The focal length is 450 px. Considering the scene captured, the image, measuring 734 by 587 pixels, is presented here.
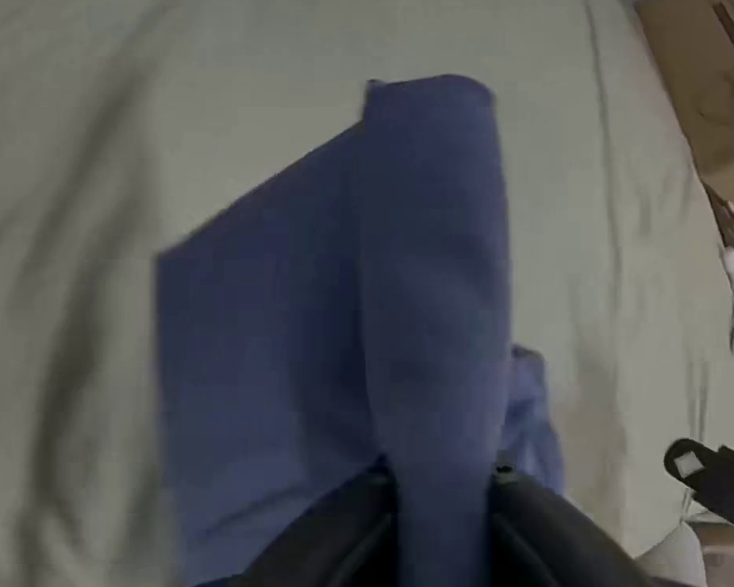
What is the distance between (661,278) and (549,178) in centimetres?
22.8

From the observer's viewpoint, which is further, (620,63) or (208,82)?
(620,63)

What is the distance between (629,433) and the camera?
0.38 m

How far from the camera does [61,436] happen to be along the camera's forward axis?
0.18m

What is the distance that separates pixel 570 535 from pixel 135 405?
204mm

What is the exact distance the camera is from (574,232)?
414 mm

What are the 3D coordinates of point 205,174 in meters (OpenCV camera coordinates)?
(-0.097, -0.068, 0.252)

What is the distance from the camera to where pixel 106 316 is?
207 millimetres

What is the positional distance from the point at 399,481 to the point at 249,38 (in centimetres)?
31.4

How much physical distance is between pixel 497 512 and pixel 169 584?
19.3 cm

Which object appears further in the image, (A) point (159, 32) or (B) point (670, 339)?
(B) point (670, 339)

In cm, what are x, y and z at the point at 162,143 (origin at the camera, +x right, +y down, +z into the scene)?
(-12.4, -8.6, 24.3)

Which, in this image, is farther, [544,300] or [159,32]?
[544,300]

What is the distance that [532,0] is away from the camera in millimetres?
538

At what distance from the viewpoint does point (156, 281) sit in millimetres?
218

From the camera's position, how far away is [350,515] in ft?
0.27

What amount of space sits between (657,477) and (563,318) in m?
0.22

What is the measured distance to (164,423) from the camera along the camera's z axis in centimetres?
20.2

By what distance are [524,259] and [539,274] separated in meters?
0.02

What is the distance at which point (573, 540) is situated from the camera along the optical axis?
0.207ft

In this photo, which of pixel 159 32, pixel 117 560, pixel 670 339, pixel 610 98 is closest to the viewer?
pixel 117 560

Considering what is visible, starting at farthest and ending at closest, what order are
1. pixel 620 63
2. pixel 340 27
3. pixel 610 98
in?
1. pixel 620 63
2. pixel 610 98
3. pixel 340 27

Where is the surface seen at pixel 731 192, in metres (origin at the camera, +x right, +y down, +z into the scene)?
(0.787, -0.214, 0.746)
